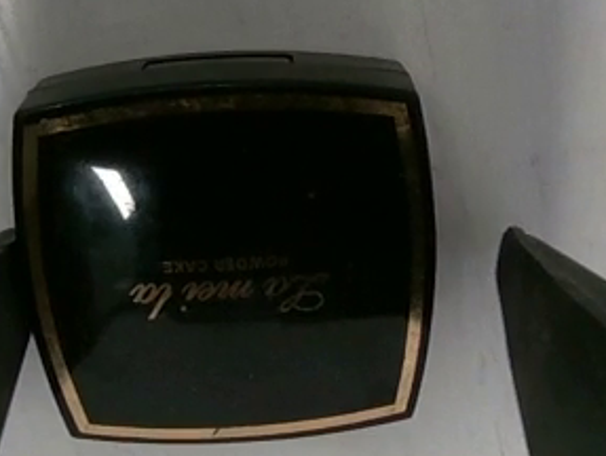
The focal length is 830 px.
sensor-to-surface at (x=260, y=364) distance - 14.2 centimeters
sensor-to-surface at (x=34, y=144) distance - 12.3 centimeters
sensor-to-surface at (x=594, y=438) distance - 10.4 centimeters
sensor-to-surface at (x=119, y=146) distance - 12.3 centimeters
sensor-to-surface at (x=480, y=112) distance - 14.2 centimeters
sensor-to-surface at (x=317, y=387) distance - 14.4 centimeters
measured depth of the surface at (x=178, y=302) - 13.5 centimeters
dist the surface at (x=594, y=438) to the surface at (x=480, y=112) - 6.0 centimeters
